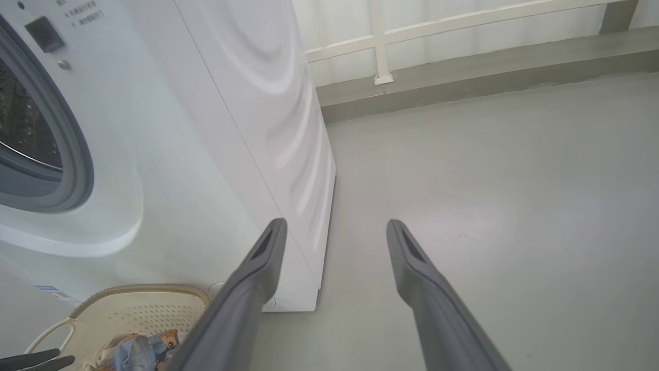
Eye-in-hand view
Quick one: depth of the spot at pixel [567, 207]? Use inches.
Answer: about 19.0 inches
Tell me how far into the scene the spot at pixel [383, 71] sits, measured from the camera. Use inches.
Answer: about 39.0 inches
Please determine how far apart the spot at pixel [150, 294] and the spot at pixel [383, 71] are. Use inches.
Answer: about 40.3 inches
